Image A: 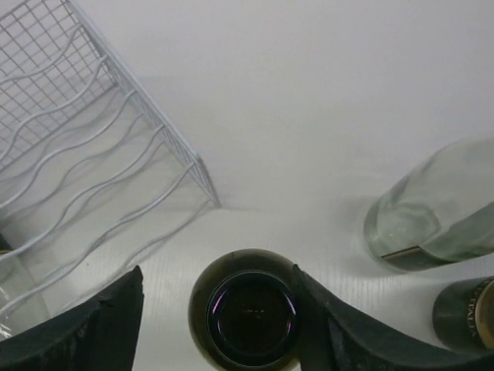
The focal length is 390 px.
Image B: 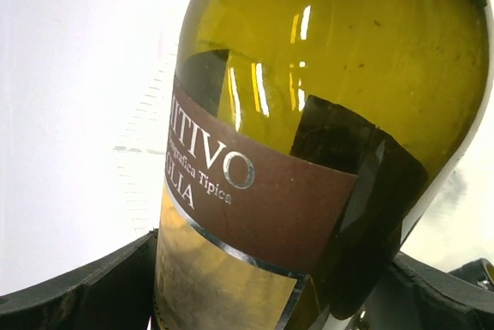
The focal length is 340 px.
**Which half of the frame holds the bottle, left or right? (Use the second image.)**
Right.

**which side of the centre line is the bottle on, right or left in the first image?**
Right.

